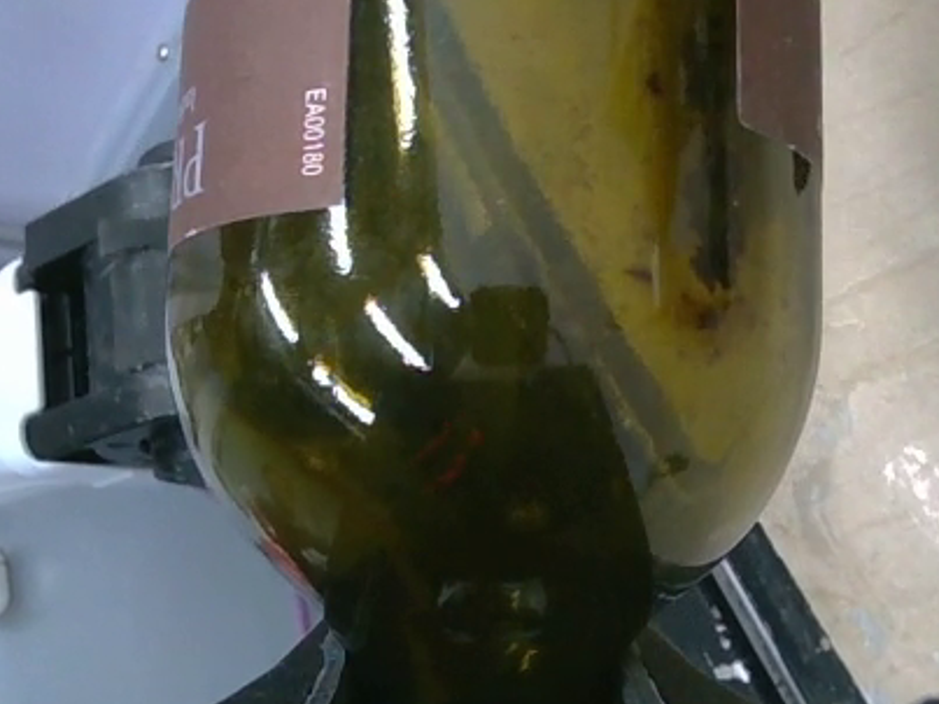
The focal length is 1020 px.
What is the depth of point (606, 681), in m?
0.102
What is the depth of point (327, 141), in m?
0.088
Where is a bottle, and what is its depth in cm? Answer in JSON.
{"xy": [495, 301], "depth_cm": 8.7}
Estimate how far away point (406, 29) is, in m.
0.087
